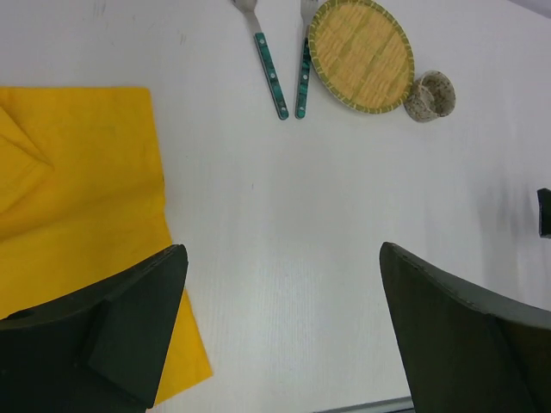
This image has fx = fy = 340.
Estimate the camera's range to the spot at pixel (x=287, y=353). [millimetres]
It's 405 millimetres away.
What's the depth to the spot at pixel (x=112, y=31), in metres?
The depth is 0.374 metres.
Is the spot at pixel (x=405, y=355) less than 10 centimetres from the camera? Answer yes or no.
No.
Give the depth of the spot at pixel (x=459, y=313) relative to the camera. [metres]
I'd estimate 0.081 metres.
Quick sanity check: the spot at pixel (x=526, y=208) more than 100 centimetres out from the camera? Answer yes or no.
No.
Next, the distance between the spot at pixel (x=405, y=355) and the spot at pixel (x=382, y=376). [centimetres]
My estimate is 38.7 centimetres.
